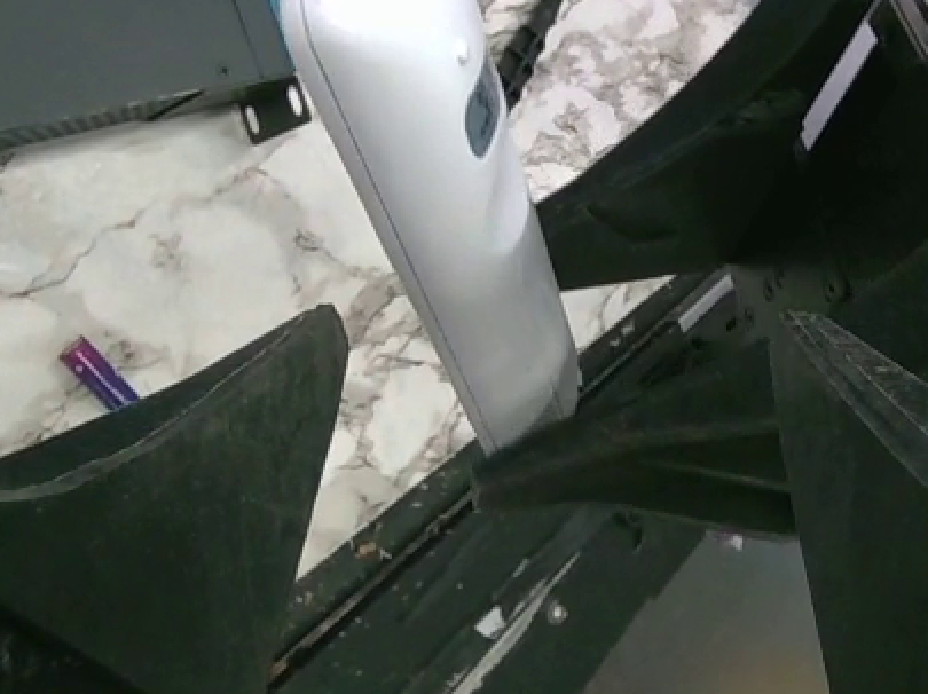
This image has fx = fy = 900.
The separation between the fingertips and the purple battery measures 23.4 cm.
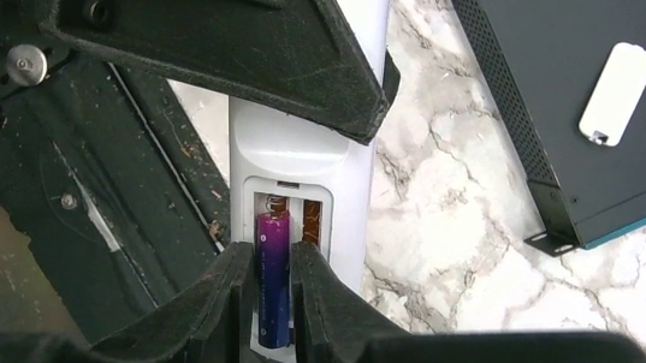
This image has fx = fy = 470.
The separation between the fingertips and the purple-blue battery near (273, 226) measures 1.1 cm.
